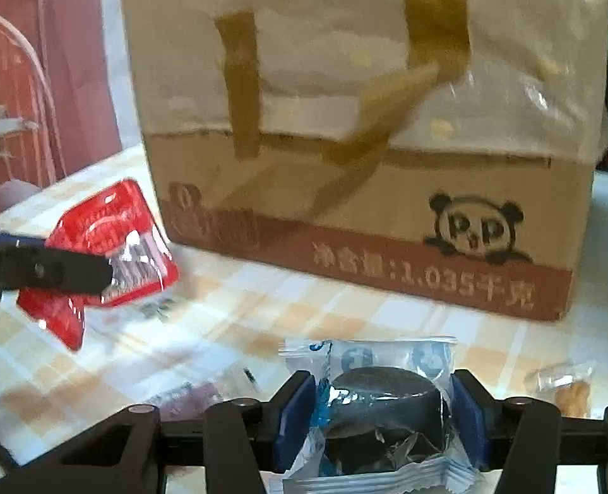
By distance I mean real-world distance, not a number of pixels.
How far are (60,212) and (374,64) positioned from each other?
407 millimetres

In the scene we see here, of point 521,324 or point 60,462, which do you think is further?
point 521,324

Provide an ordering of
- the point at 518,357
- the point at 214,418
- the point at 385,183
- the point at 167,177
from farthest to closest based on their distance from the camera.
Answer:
1. the point at 167,177
2. the point at 385,183
3. the point at 518,357
4. the point at 214,418

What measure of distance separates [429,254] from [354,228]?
0.043 m

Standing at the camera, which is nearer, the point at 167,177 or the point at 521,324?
the point at 521,324

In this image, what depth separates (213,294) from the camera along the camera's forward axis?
288mm

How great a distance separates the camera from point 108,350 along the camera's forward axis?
0.250 metres

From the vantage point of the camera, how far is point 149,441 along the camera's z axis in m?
0.077

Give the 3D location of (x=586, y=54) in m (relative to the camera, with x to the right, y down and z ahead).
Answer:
(0.107, -0.078, 0.149)

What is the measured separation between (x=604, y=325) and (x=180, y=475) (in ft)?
0.699

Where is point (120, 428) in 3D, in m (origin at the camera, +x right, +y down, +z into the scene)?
(-0.037, 0.034, 0.082)

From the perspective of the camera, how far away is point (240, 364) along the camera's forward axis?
0.226 metres

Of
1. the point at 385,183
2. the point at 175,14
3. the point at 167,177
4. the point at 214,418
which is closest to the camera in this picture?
the point at 214,418

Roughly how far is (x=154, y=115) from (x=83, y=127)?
42.1 centimetres

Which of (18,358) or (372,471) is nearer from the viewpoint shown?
(372,471)

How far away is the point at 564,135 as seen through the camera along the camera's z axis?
0.169 meters

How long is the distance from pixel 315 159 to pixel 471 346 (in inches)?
4.78

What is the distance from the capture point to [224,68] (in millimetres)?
250

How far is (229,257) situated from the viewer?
0.325 m

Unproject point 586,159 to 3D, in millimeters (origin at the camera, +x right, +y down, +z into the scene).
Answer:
(117, -38, 169)

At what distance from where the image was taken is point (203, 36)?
24.8cm

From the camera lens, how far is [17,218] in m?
0.483
